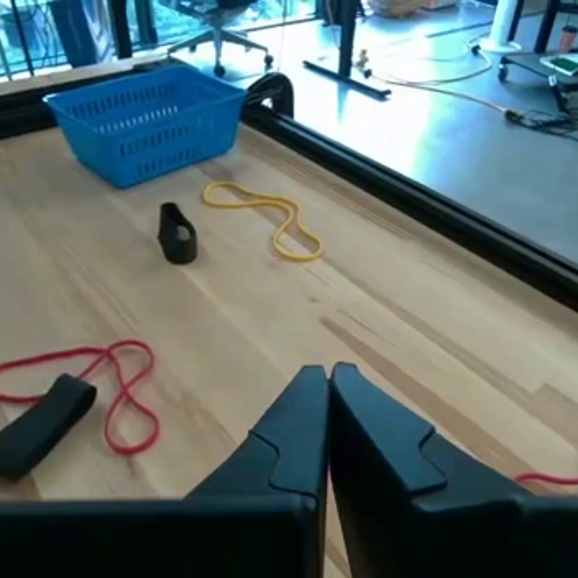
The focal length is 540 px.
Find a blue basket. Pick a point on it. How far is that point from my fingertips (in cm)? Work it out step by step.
Where the fingertips would meet: at (332, 385), depth ~ 10.9 cm
Blue basket: at (151, 130), depth ~ 44.3 cm
Ahead = object depth - fingertip depth = 44.3 - 10.9 = 33.4 cm
Right of the fingertips ~ -11.8 cm
Down from the fingertips ~ -15.5 cm
Distance = sqrt(ahead**2 + right**2 + down**2) = sqrt(33.4**2 + (-11.8)**2 + (-15.5)**2) = 38.7 cm
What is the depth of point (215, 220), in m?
0.423
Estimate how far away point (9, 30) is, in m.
3.024
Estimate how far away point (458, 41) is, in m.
3.850
